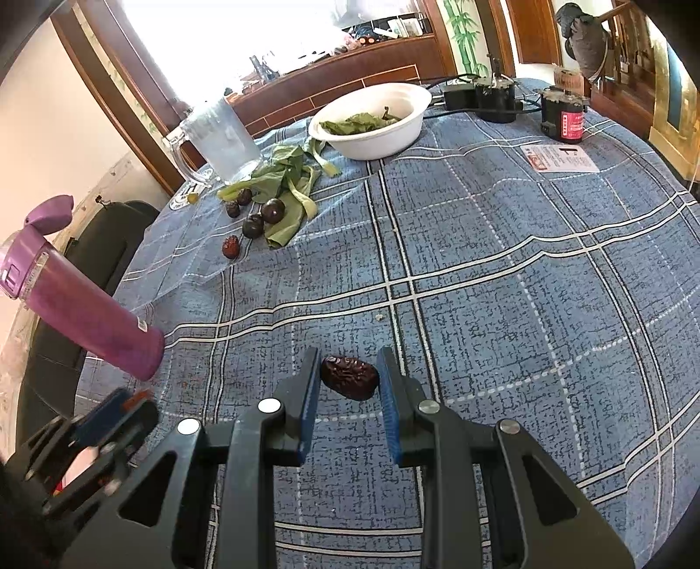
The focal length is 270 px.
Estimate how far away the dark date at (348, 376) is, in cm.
11.6
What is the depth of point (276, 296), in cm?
21.0
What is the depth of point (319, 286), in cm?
20.2
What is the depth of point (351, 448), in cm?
12.9
